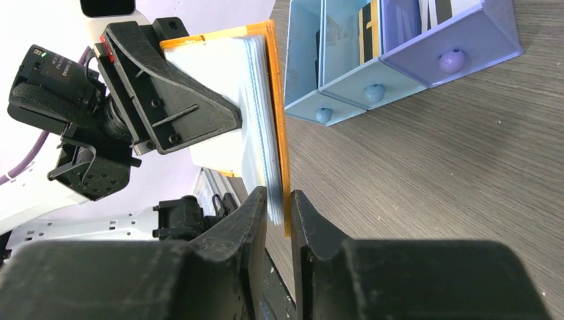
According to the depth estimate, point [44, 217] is 42 cm from the camera.
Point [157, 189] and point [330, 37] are 65 cm apart.
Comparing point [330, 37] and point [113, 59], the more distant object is point [330, 37].
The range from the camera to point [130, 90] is 21 cm.
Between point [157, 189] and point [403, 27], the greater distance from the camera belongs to point [157, 189].
